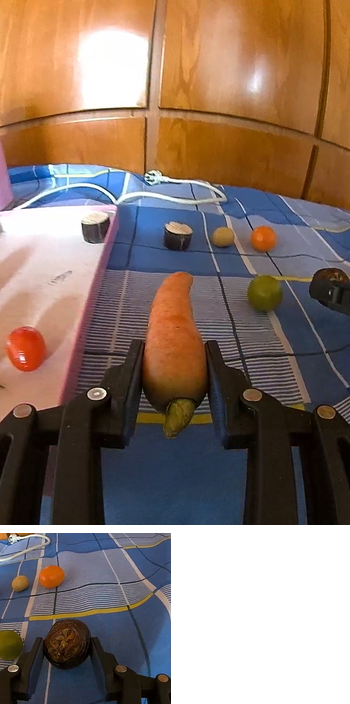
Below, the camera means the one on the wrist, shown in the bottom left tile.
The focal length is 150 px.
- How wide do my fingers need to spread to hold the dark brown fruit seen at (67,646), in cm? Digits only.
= 3.6
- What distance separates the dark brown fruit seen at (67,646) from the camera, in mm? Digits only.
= 104
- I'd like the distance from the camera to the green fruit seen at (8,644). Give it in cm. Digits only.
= 13.4
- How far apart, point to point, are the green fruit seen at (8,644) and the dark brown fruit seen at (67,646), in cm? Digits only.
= 6.7
